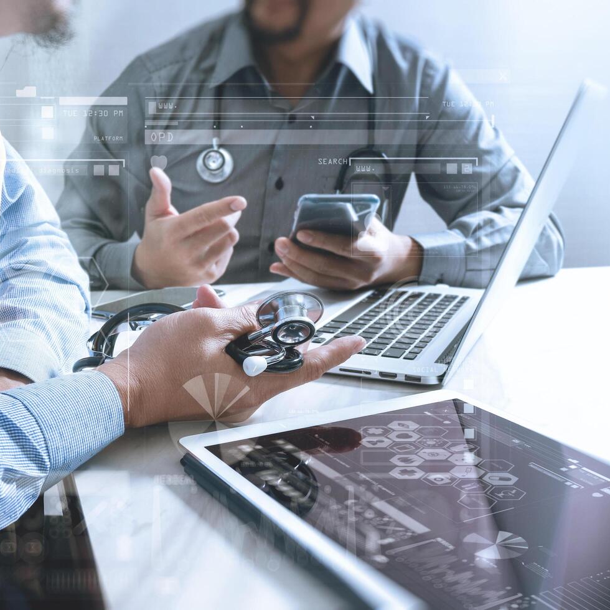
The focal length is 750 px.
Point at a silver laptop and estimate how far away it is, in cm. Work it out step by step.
Location: (448, 311)
Edges: (363, 374), (604, 89)
Span in pixels = √((604 - 363)² + (374 - 89)²) = 373 px
Actual span ≈ 35.3 cm
Distance from the camera = focal length · actual span / span in pixels = 750 · 35.3 / 373 = 71.0 cm
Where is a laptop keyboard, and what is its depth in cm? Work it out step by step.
Location: (394, 322)
Edges: (312, 340), (466, 300)
Span in pixels = √((466 - 312)² + (340 - 300)²) = 159 px
Actual span ≈ 15.4 cm
Distance from the camera = focal length · actual span / span in pixels = 750 · 15.4 / 159 = 72.6 cm
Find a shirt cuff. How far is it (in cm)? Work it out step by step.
Location: (73, 417)
Edges: (48, 487), (83, 371)
Span in pixels = √((83 - 48)² + (487 - 371)²) = 121 px
Actual span ≈ 8.3 cm
Distance from the camera = focal length · actual span / span in pixels = 750 · 8.3 / 121 = 51.4 cm
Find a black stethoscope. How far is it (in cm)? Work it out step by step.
Location: (246, 350)
Edges: (88, 339), (315, 330)
Span in pixels = √((315 - 88)² + (339 - 330)²) = 227 px
Actual span ≈ 17.7 cm
Distance from the camera = focal length · actual span / span in pixels = 750 · 17.7 / 227 = 58.5 cm
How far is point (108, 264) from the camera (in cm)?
65.2
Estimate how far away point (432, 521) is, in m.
0.446
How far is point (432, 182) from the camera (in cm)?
65.1
